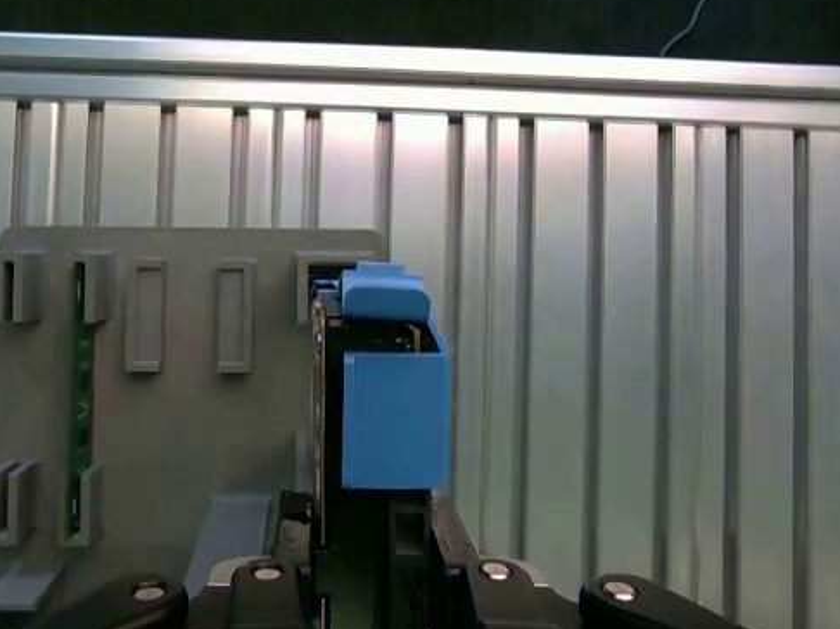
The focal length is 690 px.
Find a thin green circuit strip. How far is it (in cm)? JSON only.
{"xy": [78, 455], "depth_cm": 34.2}
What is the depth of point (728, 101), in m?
0.383
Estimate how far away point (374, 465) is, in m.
0.120
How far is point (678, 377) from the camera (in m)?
0.379
